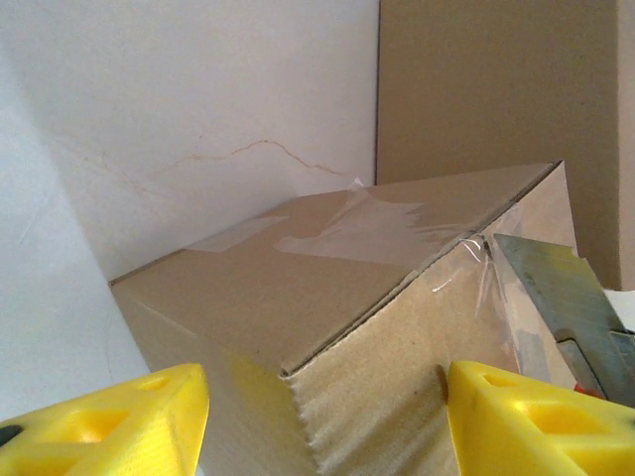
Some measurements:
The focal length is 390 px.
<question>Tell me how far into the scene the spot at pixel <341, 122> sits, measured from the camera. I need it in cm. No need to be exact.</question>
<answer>29</answer>
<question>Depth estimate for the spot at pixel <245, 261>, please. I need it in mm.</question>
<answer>149</answer>
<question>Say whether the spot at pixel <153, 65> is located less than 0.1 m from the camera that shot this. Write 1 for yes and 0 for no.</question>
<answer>0</answer>
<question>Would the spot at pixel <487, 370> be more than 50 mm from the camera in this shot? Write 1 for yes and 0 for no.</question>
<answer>1</answer>
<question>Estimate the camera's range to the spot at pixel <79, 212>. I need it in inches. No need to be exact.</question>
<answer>7</answer>
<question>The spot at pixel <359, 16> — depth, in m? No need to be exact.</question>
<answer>0.30</answer>
